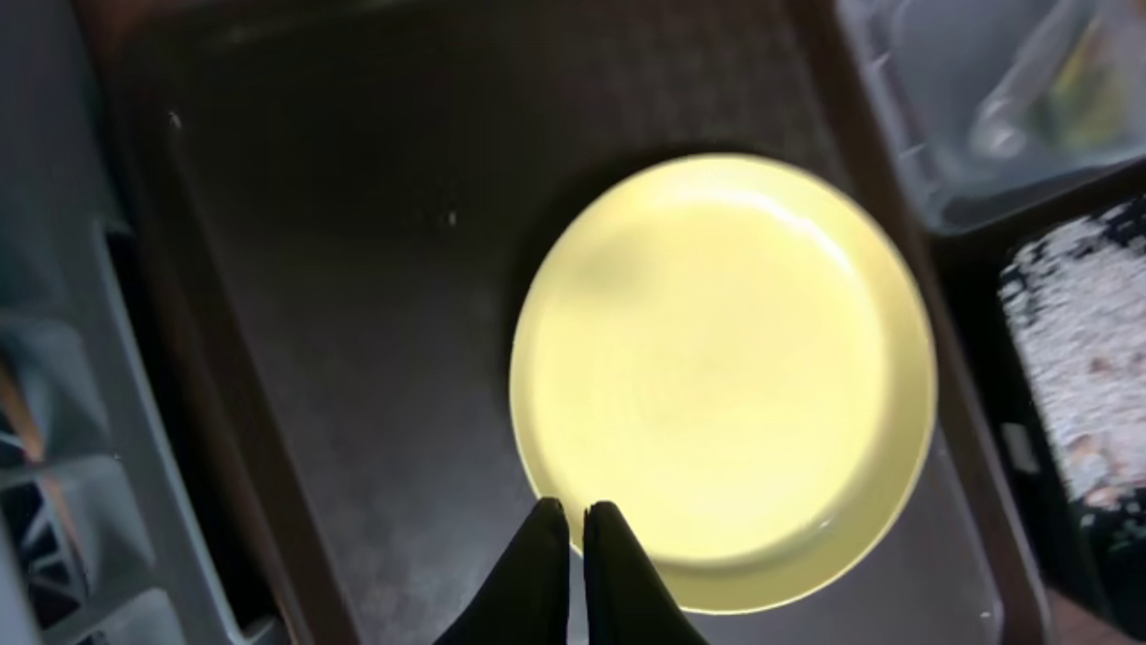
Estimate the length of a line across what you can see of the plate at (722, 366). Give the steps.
Real size ~ 18.8 cm
Opposite edges: (538, 274), (913, 484)
Size in the image = sqrt((913 - 538)**2 + (484 - 274)**2) = 430 px
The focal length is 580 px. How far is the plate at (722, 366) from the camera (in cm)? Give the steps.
Depth = focal length * real size / size in the image = 580 * 18.8 / 430 = 25.4 cm
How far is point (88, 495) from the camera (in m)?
0.152
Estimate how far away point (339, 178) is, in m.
0.229
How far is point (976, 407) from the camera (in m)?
0.267
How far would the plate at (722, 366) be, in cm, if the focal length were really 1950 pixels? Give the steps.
Depth = focal length * real size / size in the image = 1950 * 18.8 / 430 = 85.3 cm
